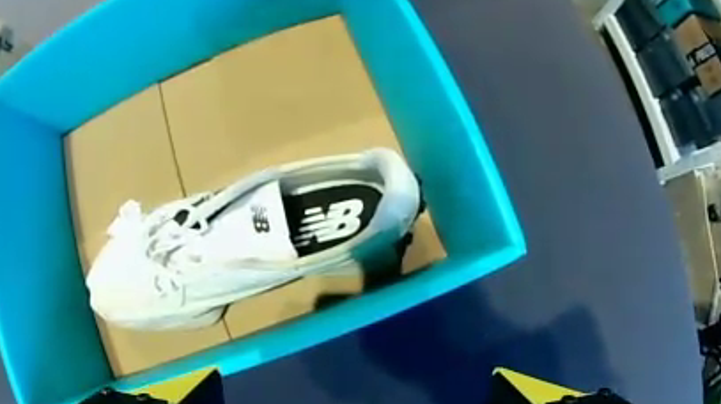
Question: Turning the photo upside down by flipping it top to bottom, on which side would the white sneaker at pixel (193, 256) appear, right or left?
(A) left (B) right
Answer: A

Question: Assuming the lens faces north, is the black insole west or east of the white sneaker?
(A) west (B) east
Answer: B

